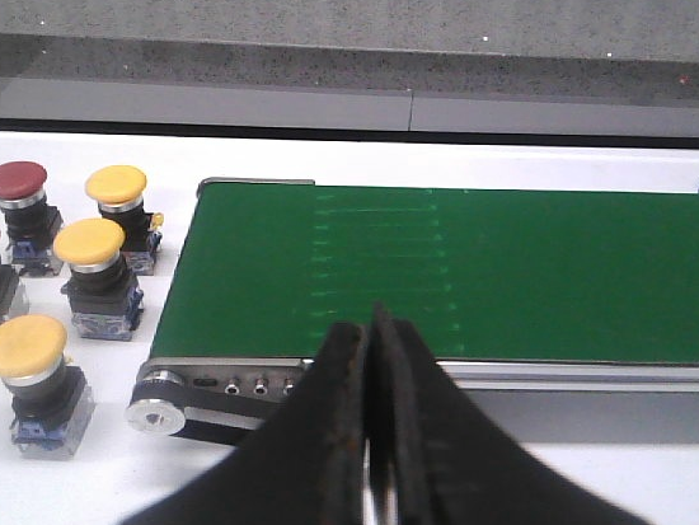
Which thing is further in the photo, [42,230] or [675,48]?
[675,48]

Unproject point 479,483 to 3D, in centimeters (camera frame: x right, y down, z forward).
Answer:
(1.3, 2.2, 6.4)

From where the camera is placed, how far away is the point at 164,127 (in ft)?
1.963

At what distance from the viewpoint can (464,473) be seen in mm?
66

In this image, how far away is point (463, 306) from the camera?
1.151 feet

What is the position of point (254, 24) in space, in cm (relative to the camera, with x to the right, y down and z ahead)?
(-8.6, -21.6, 56.1)

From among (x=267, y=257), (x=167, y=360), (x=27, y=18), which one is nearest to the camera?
(x=167, y=360)

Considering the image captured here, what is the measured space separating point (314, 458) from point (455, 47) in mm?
532

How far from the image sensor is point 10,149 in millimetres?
568

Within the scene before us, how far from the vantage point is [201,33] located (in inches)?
21.35

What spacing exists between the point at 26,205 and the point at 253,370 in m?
0.212

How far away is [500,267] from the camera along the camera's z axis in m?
0.375

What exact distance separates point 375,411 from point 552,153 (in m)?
0.546

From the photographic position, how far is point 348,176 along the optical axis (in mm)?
560

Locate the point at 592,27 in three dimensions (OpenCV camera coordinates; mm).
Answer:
(237, -228, 593)

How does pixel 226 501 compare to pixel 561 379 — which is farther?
pixel 561 379

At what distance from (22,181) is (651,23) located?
0.575 meters

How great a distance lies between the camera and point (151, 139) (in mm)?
590

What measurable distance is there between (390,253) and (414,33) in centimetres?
27.6

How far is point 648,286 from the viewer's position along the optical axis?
0.366 m

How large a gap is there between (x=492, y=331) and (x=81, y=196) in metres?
0.360

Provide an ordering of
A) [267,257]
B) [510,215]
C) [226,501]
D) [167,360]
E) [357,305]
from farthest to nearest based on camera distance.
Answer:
[510,215], [267,257], [357,305], [167,360], [226,501]

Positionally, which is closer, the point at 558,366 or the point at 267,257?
the point at 558,366
